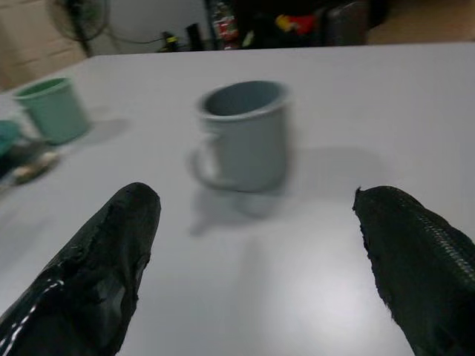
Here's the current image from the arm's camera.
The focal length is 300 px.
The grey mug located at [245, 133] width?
77 mm
